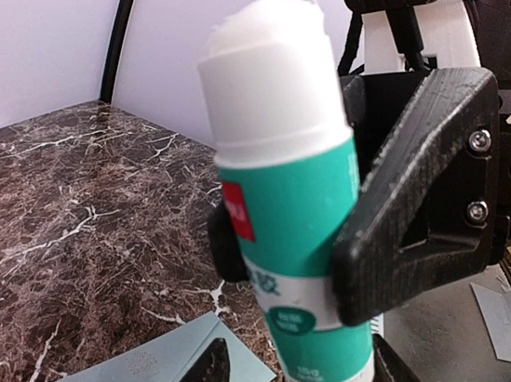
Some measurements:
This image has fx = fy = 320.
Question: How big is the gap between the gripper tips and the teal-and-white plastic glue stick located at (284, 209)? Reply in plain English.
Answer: The teal-and-white plastic glue stick located at (284, 209) sits 6.8 centimeters from the gripper's fingertips.

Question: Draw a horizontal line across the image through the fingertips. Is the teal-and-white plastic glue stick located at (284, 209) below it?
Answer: No.

